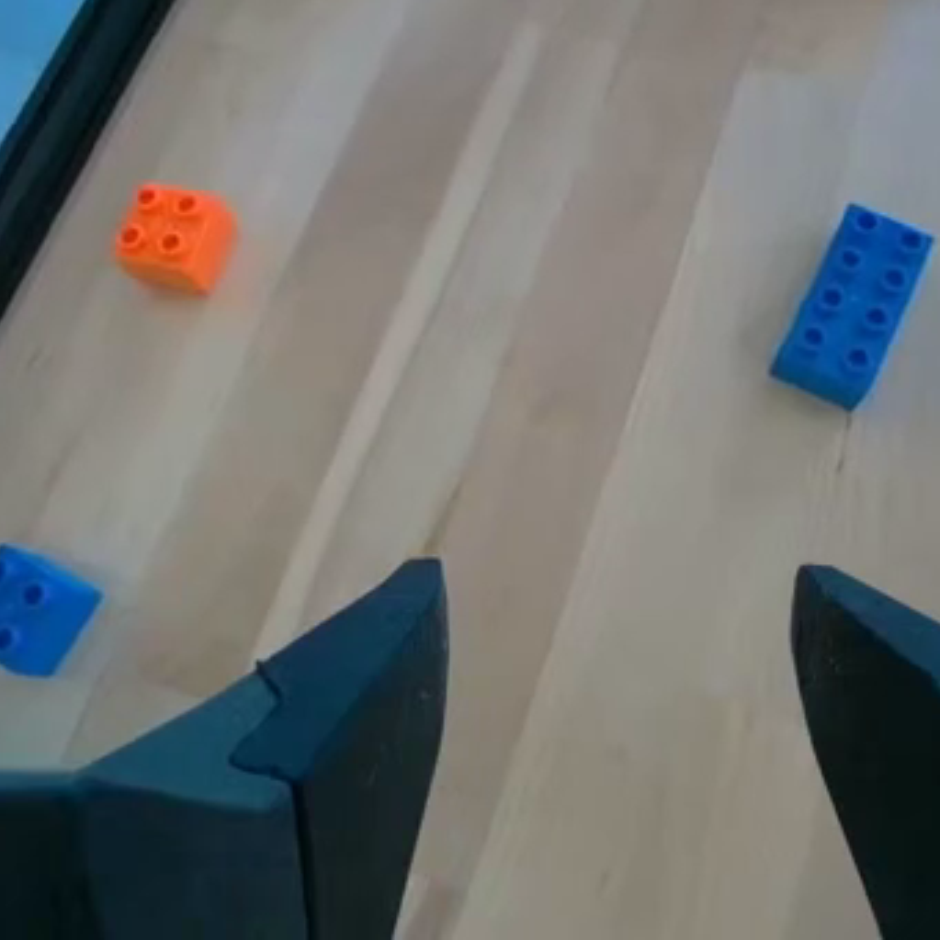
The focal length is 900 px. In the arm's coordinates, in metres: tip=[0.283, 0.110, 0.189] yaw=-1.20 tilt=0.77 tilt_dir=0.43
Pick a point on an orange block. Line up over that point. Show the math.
Orange block: pixel (175, 235)
Spot straight below the gripper: (612, 760)
Offset right in the picture ≈ -0.154 m
Offset up in the picture ≈ 0.180 m
Picture right, in the arm's axes = (cos(yaw), sin(yaw)) = (cos(-1.20), sin(-1.20)) = (0.362, -0.932)
Picture up, in the arm's axes = (-sin(yaw), cos(yaw)) = (0.932, 0.362)
Move = offset right · picture right + offset up · picture up = -0.154 · (0.362, -0.932) + 0.180 · (0.932, 0.362) = (0.112, 0.209) m
New position = tip + move = (0.283, 0.110) + (0.112, 0.209) = (0.395, 0.319) m
Length of the move = √(0.112² + 0.209²) = 0.237 m
Lined up before moving (within 0.02 m)? 0.237 ≥ 0.02, so no
